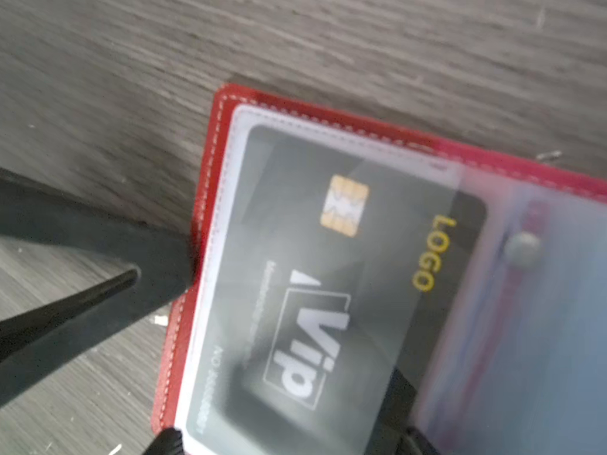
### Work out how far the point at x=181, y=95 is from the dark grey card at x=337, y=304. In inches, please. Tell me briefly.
About 2.6 inches, straight-line.

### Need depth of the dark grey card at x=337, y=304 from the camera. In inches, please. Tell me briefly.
3.5 inches from the camera.

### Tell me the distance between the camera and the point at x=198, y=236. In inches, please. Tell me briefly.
The point at x=198, y=236 sits about 4.1 inches away.

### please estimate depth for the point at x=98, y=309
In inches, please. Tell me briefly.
Its depth is about 3.8 inches.

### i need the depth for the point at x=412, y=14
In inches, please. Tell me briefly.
3.2 inches.

